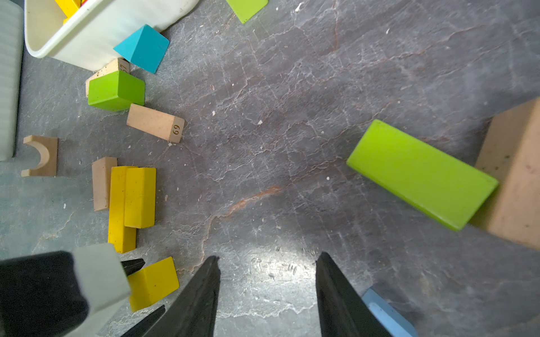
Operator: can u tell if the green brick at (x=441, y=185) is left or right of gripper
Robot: right
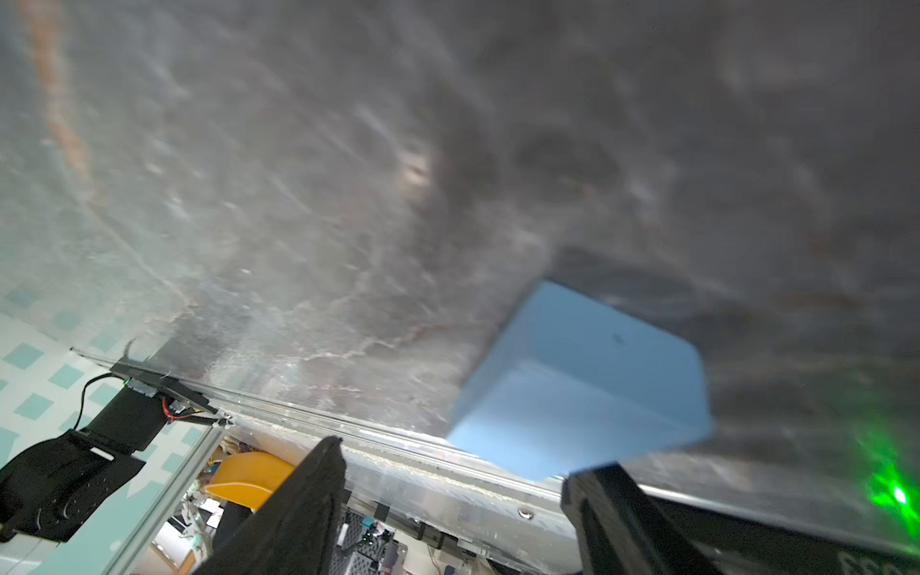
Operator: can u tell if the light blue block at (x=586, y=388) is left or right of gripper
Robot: right
